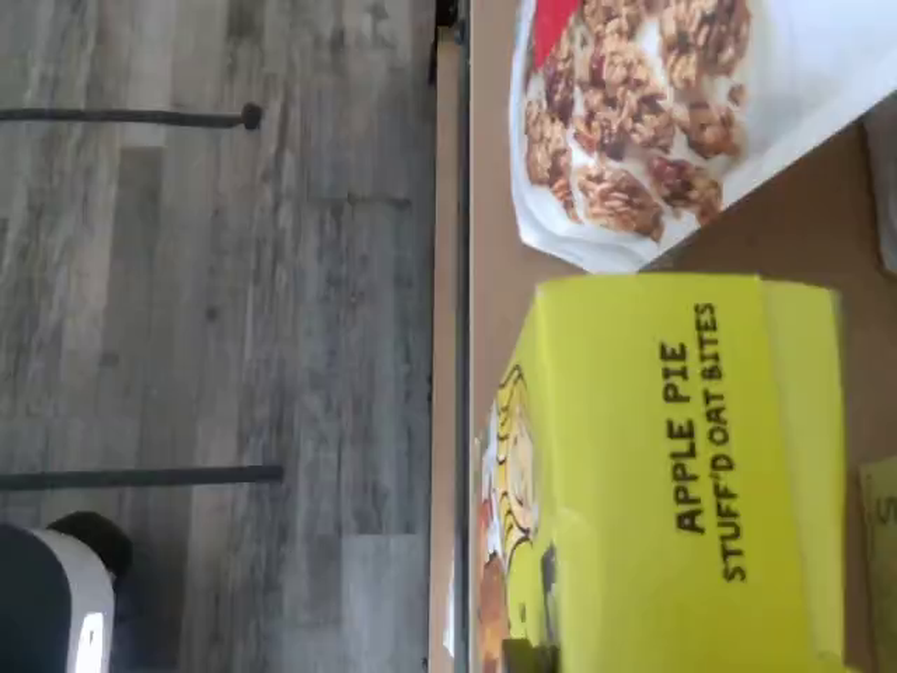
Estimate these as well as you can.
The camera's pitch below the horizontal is 73 degrees.
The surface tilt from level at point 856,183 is 0 degrees.
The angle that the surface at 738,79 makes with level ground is 79 degrees.
